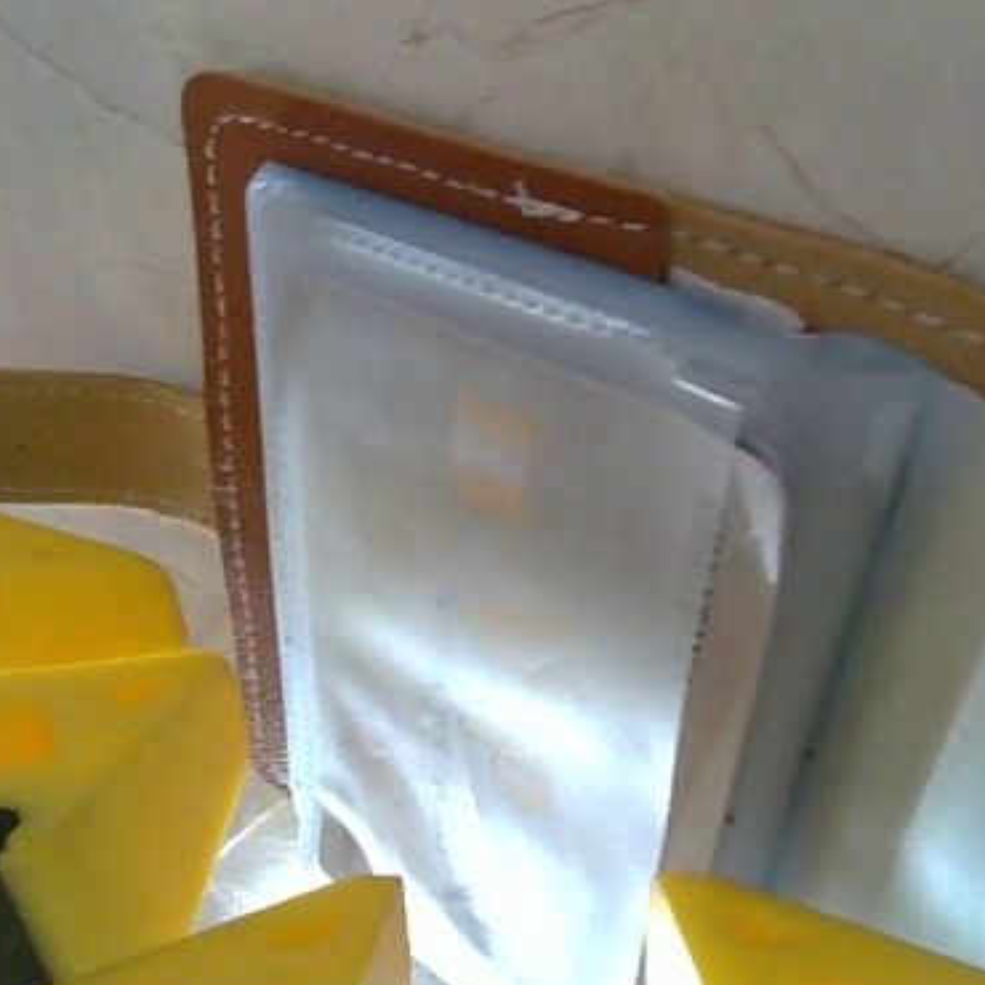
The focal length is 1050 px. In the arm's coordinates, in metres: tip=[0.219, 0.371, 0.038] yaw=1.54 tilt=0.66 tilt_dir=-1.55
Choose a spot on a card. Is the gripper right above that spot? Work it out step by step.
Card: at (496, 666)
Where the gripper would land: (611, 838)
Gap right in the picture ≈ -0.014 m
Gap up in the picture ≈ 0.014 m
Picture right, in the arm's axes = (cos(yaw), sin(yaw)) = (cos(1.54), sin(1.54)) = (0.031, 1.000)
Picture up, in the arm's axes = (-sin(yaw), cos(yaw)) = (-1.000, 0.031)
Move = gap right × picture right + gap up × picture up = -0.014 × (0.031, 1.000) + 0.014 × (-1.000, 0.031) = (-0.014, -0.014) m
Goal = tip + move = (0.219, 0.371) + (-0.014, -0.014) = (0.205, 0.357) m
Distance to move = √((-0.014)² + (-0.014)²) = 0.01980 m
Lined up (within 0.02 m)? 0.01980 < 0.02, so yes
